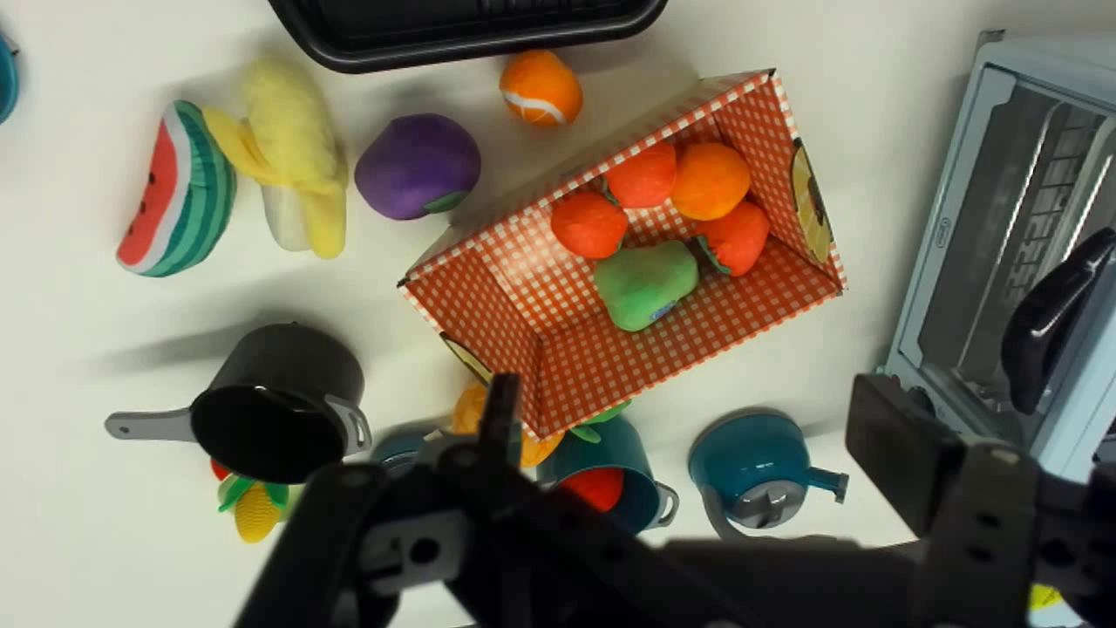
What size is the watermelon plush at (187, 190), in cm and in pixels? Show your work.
Physical span ~ 11.2 cm
Opposite edges: (158, 277), (208, 130)
Apparent span = sqrt((208 - 158)**2 + (277 - 130)**2) = 155 px
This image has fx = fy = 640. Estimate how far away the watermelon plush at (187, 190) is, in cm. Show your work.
Distance from the camera = focal length * physical span / apparent span = 640 * 11.2 / 155 = 46.2 cm
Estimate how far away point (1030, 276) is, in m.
0.46
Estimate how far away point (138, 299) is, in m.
0.50
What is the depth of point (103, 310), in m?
0.51
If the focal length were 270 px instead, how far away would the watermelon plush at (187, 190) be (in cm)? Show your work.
Distance from the camera = focal length * physical span / apparent span = 270 * 11.2 / 155 = 19.5 cm
